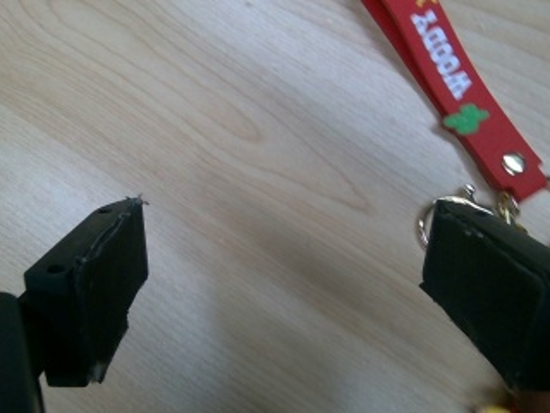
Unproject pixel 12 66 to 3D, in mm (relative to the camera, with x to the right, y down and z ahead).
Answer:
(-107, -57, 145)

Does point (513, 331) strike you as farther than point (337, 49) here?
No

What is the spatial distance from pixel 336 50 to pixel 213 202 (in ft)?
0.243

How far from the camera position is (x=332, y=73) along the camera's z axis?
0.143 metres

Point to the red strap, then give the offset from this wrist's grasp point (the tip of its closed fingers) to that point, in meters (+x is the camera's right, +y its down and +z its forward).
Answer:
[451, 81], offset (0.060, -0.051, 0.023)

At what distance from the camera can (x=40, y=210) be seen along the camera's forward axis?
14.2cm

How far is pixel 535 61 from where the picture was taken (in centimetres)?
14.3

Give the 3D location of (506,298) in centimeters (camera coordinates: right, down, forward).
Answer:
(4.4, 1.8, 7.3)

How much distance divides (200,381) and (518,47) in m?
0.172

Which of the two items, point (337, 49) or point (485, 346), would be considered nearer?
point (485, 346)

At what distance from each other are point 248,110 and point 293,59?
0.086ft

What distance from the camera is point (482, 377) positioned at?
138 mm

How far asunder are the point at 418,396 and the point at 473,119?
101 mm

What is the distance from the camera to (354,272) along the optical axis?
0.140 m

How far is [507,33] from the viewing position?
143 millimetres

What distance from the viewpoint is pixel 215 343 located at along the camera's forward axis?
13.9cm

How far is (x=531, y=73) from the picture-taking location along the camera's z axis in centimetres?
14.2
